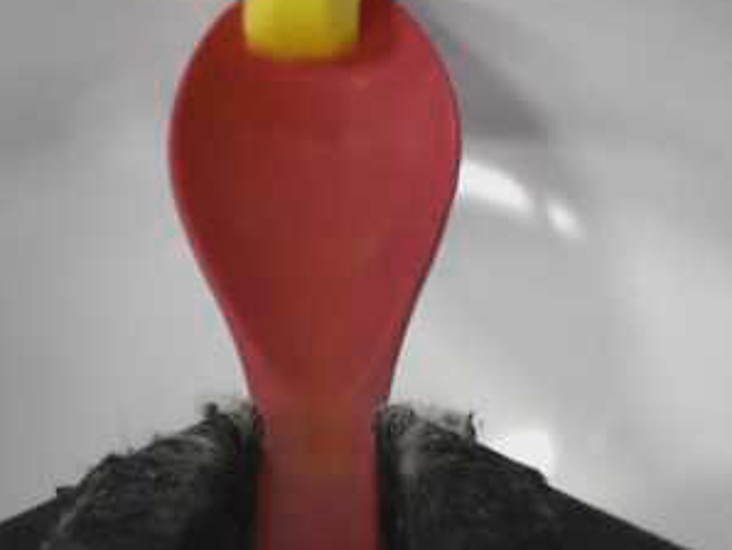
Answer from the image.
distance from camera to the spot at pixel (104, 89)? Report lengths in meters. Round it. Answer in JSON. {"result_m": 0.23}
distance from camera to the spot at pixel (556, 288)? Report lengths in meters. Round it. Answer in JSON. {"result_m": 0.23}
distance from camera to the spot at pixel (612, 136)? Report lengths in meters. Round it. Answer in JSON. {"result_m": 0.22}
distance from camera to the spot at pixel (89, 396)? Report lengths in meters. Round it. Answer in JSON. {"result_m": 0.24}
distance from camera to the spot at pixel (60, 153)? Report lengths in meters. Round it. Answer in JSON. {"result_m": 0.23}
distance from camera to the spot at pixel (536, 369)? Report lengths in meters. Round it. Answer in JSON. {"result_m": 0.24}
